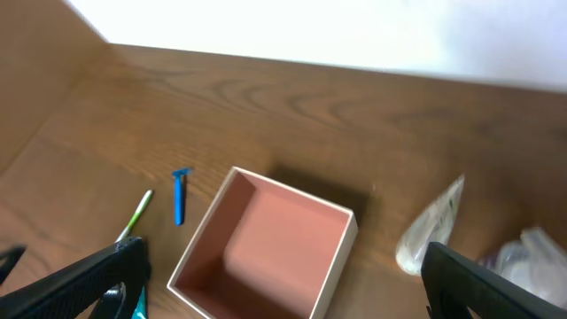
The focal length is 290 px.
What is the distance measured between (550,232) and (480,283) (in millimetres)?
415

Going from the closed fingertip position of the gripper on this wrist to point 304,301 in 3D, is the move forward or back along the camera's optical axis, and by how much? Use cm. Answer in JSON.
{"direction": "forward", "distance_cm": 30.9}

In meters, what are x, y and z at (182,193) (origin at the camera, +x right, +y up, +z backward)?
(-0.189, -0.068, -0.550)

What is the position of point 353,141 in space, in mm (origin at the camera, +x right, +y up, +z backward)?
(126, 29, -496)

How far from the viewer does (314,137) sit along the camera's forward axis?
523mm

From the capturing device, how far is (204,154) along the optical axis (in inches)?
23.06

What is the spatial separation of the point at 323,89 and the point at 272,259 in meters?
0.329

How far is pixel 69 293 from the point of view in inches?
2.52

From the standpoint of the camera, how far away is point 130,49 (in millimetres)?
854

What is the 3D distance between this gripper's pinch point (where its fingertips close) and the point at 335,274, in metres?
0.306

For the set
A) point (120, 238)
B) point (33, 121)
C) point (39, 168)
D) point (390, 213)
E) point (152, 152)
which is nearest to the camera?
point (390, 213)

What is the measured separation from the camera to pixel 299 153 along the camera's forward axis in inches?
20.39

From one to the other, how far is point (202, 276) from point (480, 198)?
41.8cm

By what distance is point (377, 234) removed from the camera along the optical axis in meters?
0.417

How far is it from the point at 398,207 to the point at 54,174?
78.8 cm

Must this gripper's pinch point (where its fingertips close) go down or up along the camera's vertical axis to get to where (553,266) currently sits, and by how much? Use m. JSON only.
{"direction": "down", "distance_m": 0.047}

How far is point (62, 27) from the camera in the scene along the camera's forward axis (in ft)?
2.652

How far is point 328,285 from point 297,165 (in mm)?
218

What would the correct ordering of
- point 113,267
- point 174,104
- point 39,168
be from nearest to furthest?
point 113,267, point 174,104, point 39,168

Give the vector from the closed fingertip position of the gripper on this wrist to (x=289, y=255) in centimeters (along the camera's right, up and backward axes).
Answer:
(1.3, -11.5, -34.6)

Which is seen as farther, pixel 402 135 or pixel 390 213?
pixel 402 135

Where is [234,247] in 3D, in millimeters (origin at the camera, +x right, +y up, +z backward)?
(-77, -148, -474)

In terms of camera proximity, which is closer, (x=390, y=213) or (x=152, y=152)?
(x=390, y=213)

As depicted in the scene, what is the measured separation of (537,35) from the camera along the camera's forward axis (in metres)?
0.369

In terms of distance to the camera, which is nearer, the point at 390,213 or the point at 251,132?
the point at 390,213

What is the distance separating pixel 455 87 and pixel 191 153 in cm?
50.6

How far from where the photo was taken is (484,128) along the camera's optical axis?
43.7 centimetres
